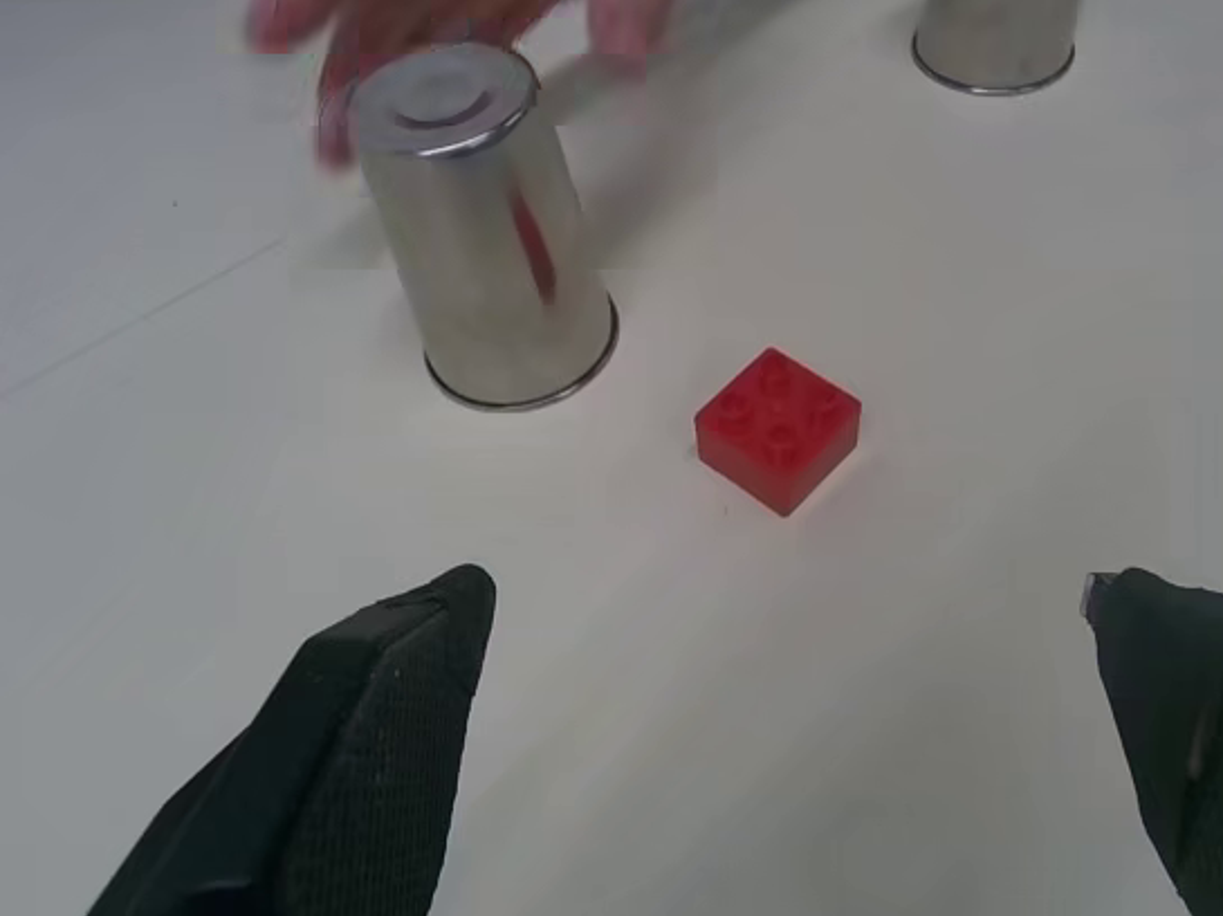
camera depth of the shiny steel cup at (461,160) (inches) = 8.2
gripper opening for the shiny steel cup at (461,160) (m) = 0.050
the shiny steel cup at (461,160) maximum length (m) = 0.095
